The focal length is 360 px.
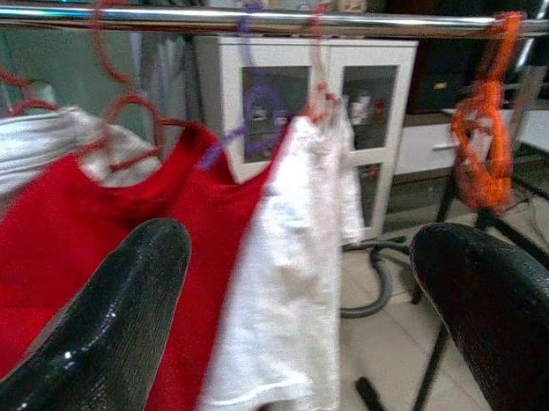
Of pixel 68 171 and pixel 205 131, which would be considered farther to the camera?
pixel 205 131

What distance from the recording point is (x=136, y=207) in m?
0.33

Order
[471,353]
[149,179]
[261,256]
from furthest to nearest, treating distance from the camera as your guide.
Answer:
1. [149,179]
2. [261,256]
3. [471,353]

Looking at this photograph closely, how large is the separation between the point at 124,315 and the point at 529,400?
76mm

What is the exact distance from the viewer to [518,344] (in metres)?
0.07

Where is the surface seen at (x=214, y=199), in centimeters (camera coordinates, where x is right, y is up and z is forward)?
(-4.8, 0.5, 28.4)

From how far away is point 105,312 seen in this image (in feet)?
0.20

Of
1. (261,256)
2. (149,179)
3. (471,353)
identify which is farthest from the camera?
(149,179)

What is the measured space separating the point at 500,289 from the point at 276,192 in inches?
8.26

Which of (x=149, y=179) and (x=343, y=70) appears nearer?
(x=149, y=179)

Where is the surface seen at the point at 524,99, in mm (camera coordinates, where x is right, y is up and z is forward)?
(311, 131, 440)

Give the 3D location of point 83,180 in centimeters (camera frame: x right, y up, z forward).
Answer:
(-15.2, 2.0, 28.3)

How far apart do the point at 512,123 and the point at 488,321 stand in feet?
1.58

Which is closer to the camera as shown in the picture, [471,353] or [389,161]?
[471,353]

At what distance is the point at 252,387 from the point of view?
29.2 cm

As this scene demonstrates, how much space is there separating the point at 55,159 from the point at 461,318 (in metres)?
0.30

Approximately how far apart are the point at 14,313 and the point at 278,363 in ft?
0.64

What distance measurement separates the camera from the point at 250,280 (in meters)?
0.27

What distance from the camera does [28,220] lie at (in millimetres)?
252

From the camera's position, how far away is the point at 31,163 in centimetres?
27.2

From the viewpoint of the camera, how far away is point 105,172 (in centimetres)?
31.7

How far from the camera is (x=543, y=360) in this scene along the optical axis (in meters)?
0.06
